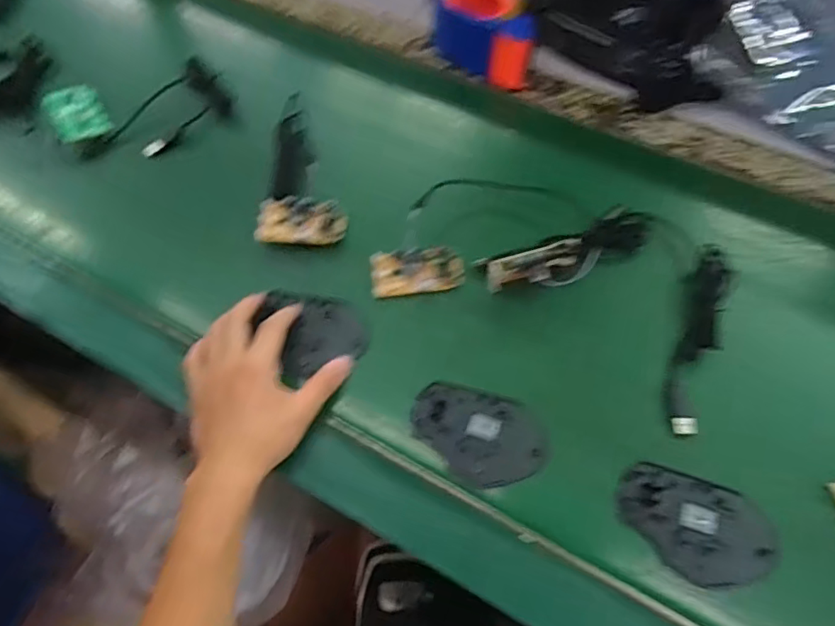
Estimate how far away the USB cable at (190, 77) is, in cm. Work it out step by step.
Opposite edges: (81, 159), (205, 62)
Physical span ≈ 17.8 cm
Span in the image = √((205 - 81)² + (159 - 62)²) = 157 px
Focal length ≈ 560 px
Distance from the camera = focal length × physical span / span in the image = 560 × 17.8 / 157 = 63.5 cm
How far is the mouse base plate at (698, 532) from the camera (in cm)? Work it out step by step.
Opposite edges: (624, 472), (766, 575)
Physical span ≈ 12.9 cm
Span in the image = √((766 - 624)² + (575 - 472)²) = 175 px
Distance from the camera = focal length × physical span / span in the image = 560 × 12.9 / 175 = 41.3 cm
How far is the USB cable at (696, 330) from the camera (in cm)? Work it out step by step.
Opposite edges: (714, 245), (677, 436)
Physical span ≈ 16.5 cm
Span in the image = √((714 - 677)² + (436 - 245)²) = 195 px
Distance from the camera = focal length × physical span / span in the image = 560 × 16.5 / 195 = 47.4 cm
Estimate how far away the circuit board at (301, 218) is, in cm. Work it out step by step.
Opposite edges: (256, 219), (348, 224)
Physical span ≈ 9.0 cm
Span in the image = √((348 - 256)² + (224 - 219)²) = 92 px
Distance from the camera = focal length × physical span / span in the image = 560 × 9.0 / 92 = 54.8 cm
